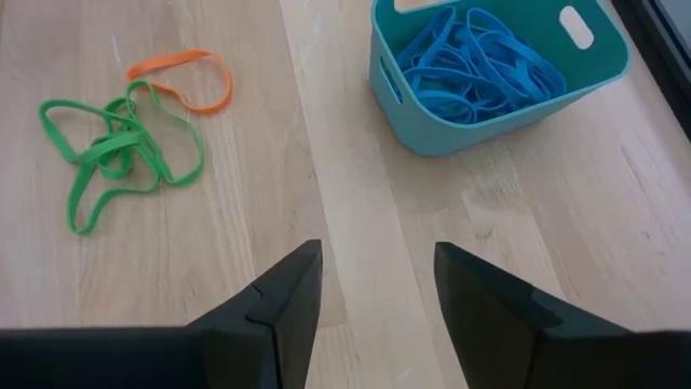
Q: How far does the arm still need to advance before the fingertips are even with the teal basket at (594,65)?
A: That'd be 15.3 centimeters.
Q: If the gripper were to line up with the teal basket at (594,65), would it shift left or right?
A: Right, no doubt.
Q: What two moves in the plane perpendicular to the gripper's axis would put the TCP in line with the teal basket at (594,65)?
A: It's 15.5 centimeters right and 5.6 centimeters up.
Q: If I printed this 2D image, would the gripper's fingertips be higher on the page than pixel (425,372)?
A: Yes.
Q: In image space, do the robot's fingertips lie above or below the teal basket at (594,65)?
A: The robot's fingertips appear below the teal basket at (594,65) in the picture.
